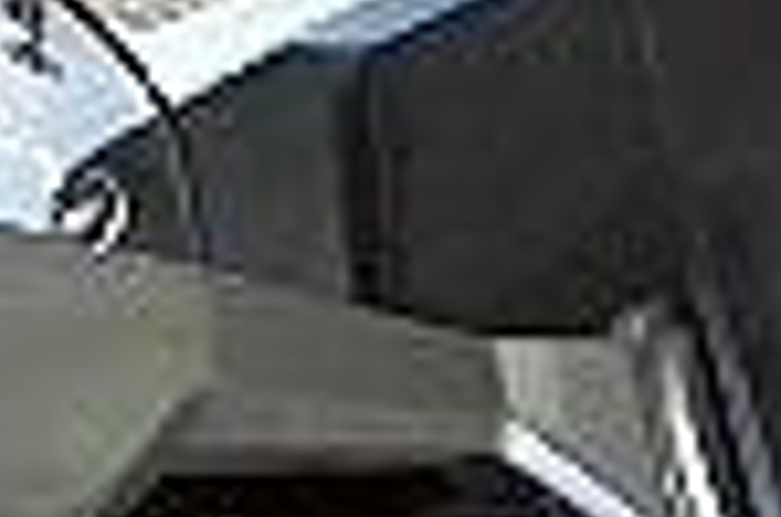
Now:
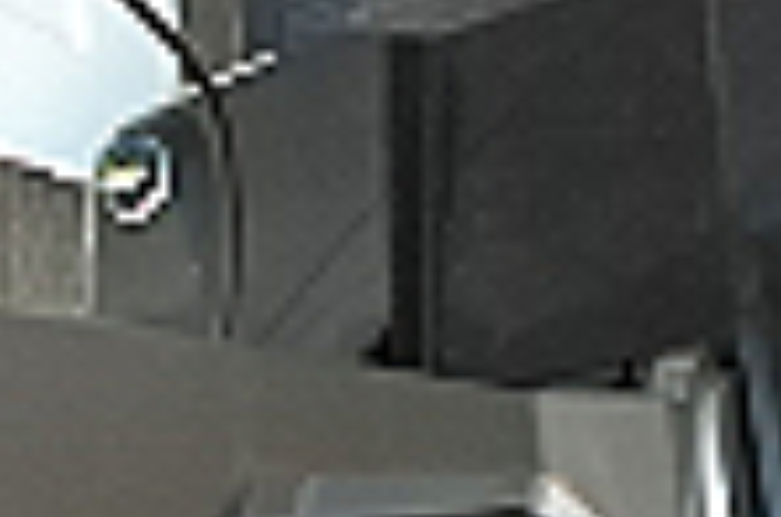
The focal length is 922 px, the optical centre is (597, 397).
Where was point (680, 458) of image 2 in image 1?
[648, 409]
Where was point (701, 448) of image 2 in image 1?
[667, 396]
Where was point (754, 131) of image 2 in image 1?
[689, 94]
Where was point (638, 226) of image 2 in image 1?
[588, 202]
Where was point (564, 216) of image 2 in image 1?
[515, 201]
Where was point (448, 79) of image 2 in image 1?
[389, 84]
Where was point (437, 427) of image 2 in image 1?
[388, 369]
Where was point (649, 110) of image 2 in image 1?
[587, 89]
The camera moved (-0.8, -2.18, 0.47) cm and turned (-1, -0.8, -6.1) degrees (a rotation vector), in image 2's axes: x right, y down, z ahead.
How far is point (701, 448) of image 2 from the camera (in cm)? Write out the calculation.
In image 1: (667, 396)
Lens distortion: small
Without the rotation = (667, 396) rotated by (1, 0.8, 6.1) degrees = (681, 388)
Shift in y = 388 - 448 = -60 px
Pixels from centre = 388 - 397 = -9 px
Depth = (focal length * move down - pixels from centre * move ahead) / shift = (922 * (-2.18) - (-9) * 0.47) / (-60) = (-2009.96 - (-4.23)) / (-60) = -2005.73 / (-60) = 33.4 cm
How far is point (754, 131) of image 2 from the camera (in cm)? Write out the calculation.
In image 1: (689, 94)
Lens distortion: small
Without the rotation = (689, 94) rotated by (1, 0.8, 6.1) degrees = (735, 88)
Shift in y = 88 - 131 = -43 px
Pixels from centre = 88 - 397 = -309 px
Depth = (focal length * move down - pixels from centre * move ahead) / shift = (922 * (-2.18) - (-309) * 0.47) / (-43) = (-2009.96 - (-145.23)) / (-43) = -1864.73 / (-43) = 43.4 cm
